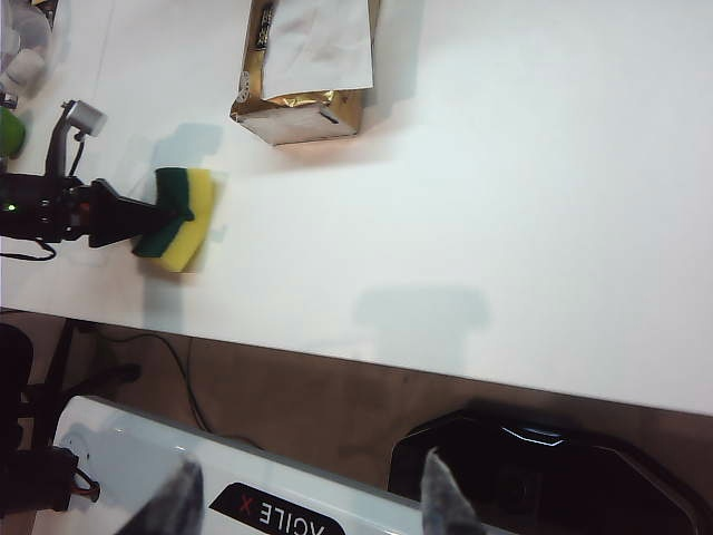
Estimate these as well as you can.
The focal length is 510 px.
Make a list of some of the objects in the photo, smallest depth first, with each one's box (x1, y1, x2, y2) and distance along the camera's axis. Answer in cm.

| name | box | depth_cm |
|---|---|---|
| white paper | [262, 0, 373, 99] | 37.3 |
| brown cardboard box | [231, 0, 379, 145] | 38.2 |
| green round object | [0, 107, 26, 157] | 76.6 |
| clear plastic container | [0, 0, 51, 96] | 77.4 |

